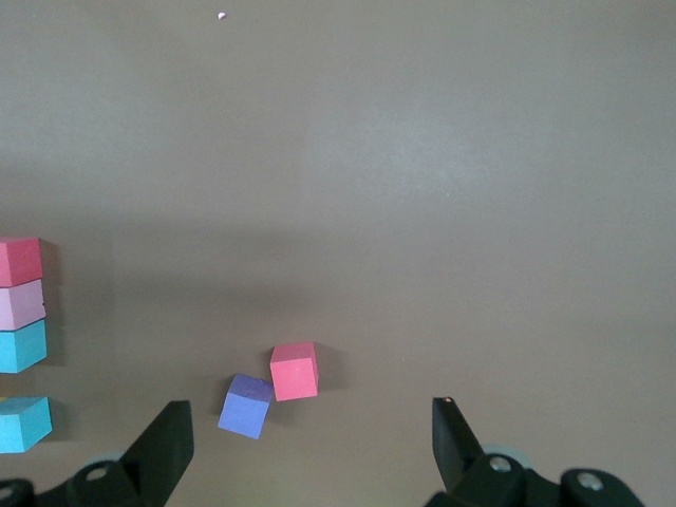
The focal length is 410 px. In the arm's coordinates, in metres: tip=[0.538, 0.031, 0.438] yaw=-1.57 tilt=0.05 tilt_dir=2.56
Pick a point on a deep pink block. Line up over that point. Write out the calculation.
Deep pink block: at (294, 370)
Where the gripper would land: (338, 247)
Gap right in the picture ≈ -0.063 m
Gap up in the picture ≈ -0.163 m
Picture right, in the arm's axes = (cos(yaw), sin(yaw)) = (cos(-1.57), sin(-1.57)) = (0.001, -1.000)
Picture up, in the arm's axes = (-sin(yaw), cos(yaw)) = (1.000, 0.001)
Move = gap right × picture right + gap up × picture up = -0.063 × (0.001, -1.000) + (-0.163) × (1.000, 0.001) = (-0.163, 0.063) m
New position = tip + move = (0.538, 0.031) + (-0.163, 0.063) = (0.375, 0.094) m
Length of the move = √((-0.163)² + 0.063²) = 0.175 m
Lined up before the move (within 0.02 m)? 0.175 ≥ 0.02, so no
